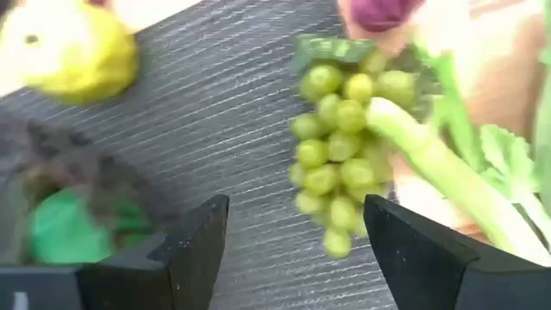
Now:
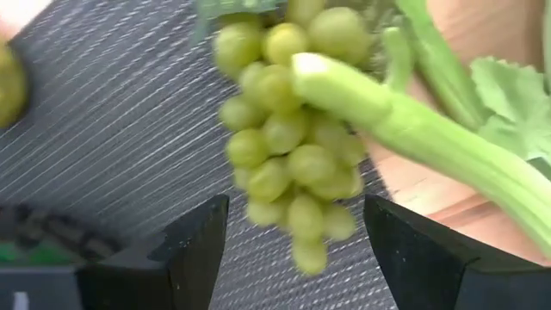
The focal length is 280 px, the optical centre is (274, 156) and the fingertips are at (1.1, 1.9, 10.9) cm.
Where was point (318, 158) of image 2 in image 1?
[367, 169]
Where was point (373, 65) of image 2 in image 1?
[413, 112]
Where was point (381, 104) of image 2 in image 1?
[420, 141]
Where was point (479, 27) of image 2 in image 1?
[490, 103]
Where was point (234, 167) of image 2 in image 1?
[293, 164]
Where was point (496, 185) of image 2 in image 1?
[486, 215]
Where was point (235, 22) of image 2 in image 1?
[326, 65]
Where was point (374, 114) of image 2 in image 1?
[415, 146]
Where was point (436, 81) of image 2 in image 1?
[454, 133]
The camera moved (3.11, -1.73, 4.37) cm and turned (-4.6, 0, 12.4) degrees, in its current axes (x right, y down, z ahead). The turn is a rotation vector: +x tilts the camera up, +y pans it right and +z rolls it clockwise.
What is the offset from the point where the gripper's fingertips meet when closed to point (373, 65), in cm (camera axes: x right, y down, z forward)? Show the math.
Same point in image 1: (413, 112)
Lens distortion: small, but the parallax is too slight for a reliable depth
Estimated depth ~ 11.5 cm
Right of the camera = (x - centre x) * depth / focal length = (373 - 274) * 11.5 / 280 = 4.1 cm
Down from the camera = (y - centre y) * depth / focal length = (65 - 156) * 11.5 / 280 = -3.7 cm
From the fingertips = (right, down, depth) - fingertips = (4.1, -3.7, 11.5) - (1.1, 1.9, 10.9) = (3.0, -5.6, 0.6) cm
If I closed now, would that point be between the fingertips? no
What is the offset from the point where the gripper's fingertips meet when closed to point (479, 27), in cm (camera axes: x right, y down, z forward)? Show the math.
Same point in image 1: (490, 103)
Lens distortion: small
Corrected for the turn = (490, 103) rotated by (4.6, 0, -12.4) degrees = (476, 33)
Parallax in y = 33 - 27 = 6 px, too small to triangulate
Estimated depth ~ 12.8 cm
Right of the camera ~ 9.5 cm
Down from the camera ~ -6.0 cm
From the fingertips = (right, down, depth) - fingertips = (9.5, -6.0, 12.8) - (1.1, 1.9, 10.9) = (8.4, -7.9, 1.9) cm
If I closed now, would that point be between the fingertips? no
